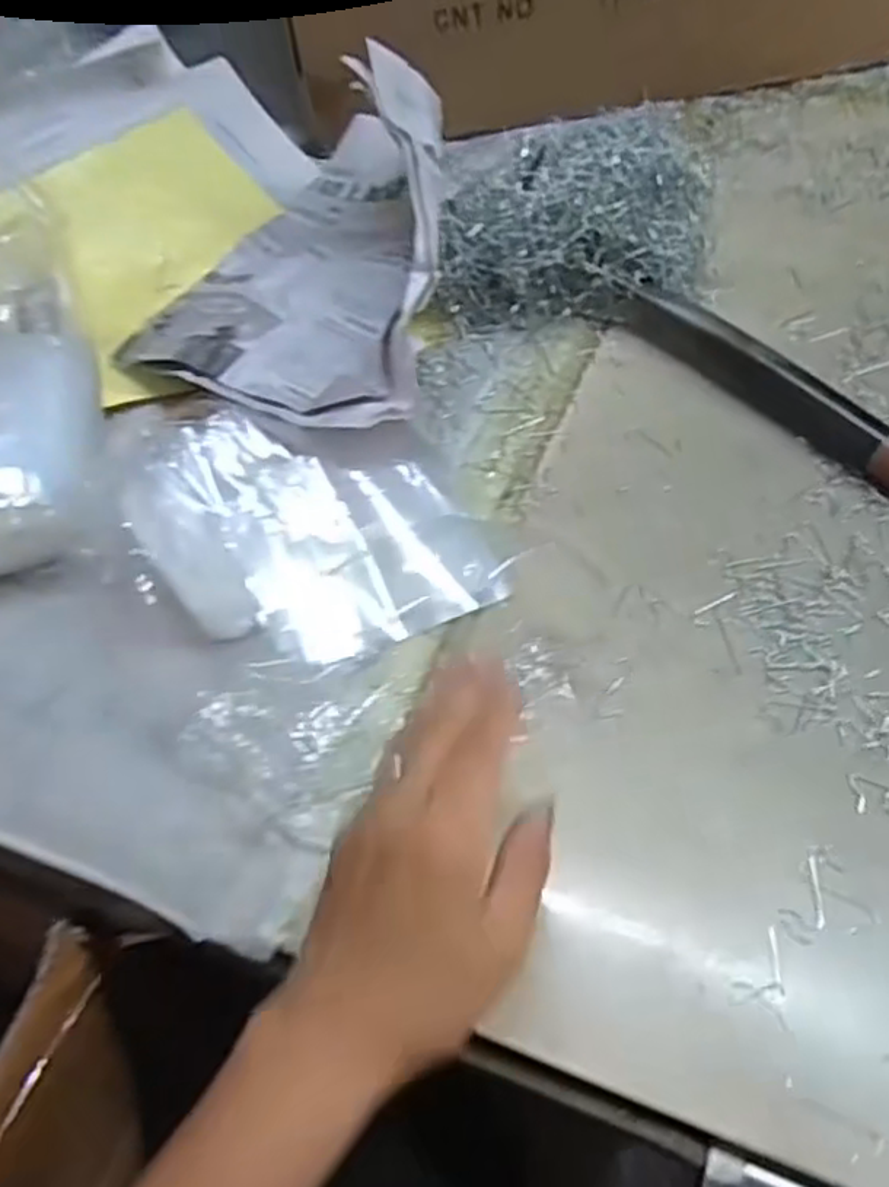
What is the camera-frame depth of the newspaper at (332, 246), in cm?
57.3
